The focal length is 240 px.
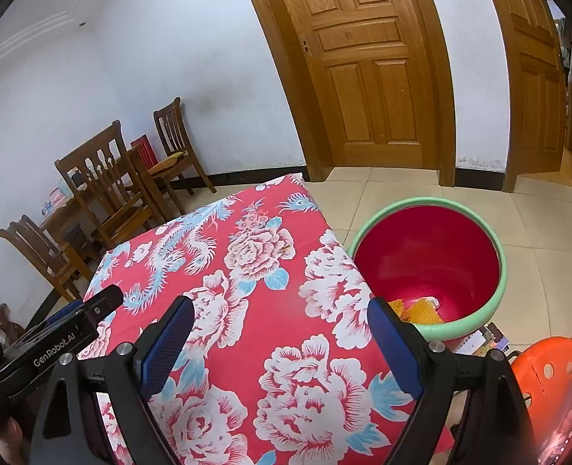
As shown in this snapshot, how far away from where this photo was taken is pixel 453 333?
184 mm

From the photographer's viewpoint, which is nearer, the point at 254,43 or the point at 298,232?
the point at 298,232

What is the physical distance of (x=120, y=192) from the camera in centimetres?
106.8

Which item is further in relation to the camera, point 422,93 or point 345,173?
point 345,173

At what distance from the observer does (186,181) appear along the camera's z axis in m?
2.199

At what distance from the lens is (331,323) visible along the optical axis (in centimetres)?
23.1

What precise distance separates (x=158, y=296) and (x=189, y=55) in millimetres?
1813

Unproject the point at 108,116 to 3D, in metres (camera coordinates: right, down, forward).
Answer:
(-2.160, -1.430, 2.035)

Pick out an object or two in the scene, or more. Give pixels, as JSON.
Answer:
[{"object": "orange plastic stool", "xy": [547, 387]}]

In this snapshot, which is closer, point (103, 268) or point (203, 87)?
point (103, 268)

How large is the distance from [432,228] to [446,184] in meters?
1.121

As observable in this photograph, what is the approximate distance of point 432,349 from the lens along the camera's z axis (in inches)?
2.69

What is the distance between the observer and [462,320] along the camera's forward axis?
0.184 m

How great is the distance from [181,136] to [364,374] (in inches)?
79.71

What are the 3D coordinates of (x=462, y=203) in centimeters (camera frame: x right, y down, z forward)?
(97.6, -16.3, 103.7)

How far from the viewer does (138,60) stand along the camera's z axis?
1.453 m

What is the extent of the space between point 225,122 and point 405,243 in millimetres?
1657

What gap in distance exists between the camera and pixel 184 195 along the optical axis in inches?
89.24
